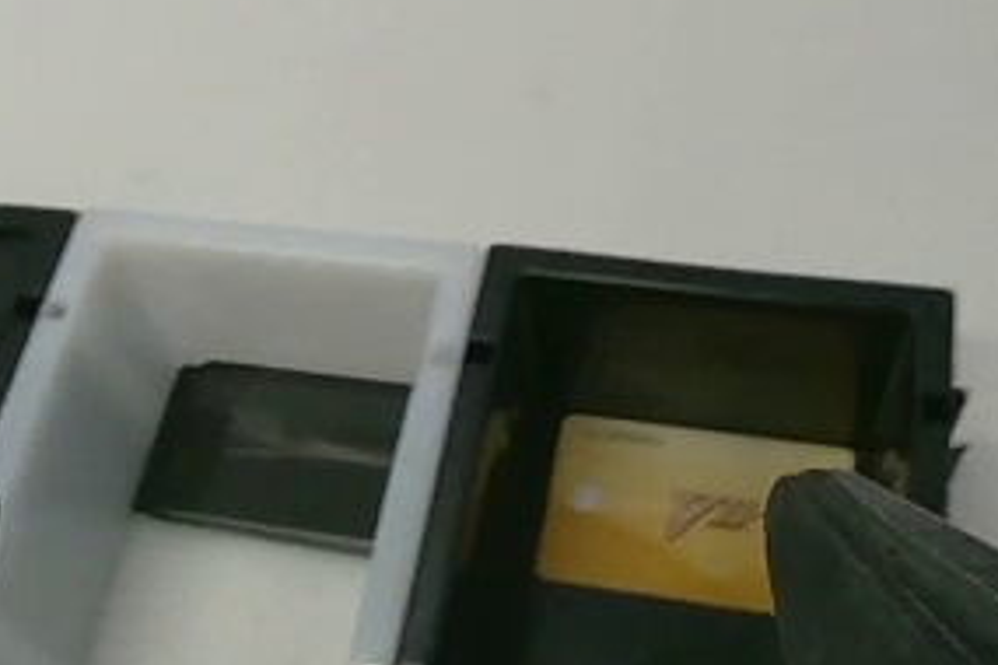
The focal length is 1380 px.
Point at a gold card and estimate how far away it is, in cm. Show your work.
Position in the image: (653, 502)
Edges: (682, 601), (706, 432)
Apparent size = √((706 - 682)² + (601 - 432)²) = 171 px
True size ≈ 5.2 cm
Depth = focal length · true size / apparent size = 1380 · 5.2 / 171 = 42.0 cm
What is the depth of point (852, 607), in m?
0.12
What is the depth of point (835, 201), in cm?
45.1
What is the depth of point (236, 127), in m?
0.51
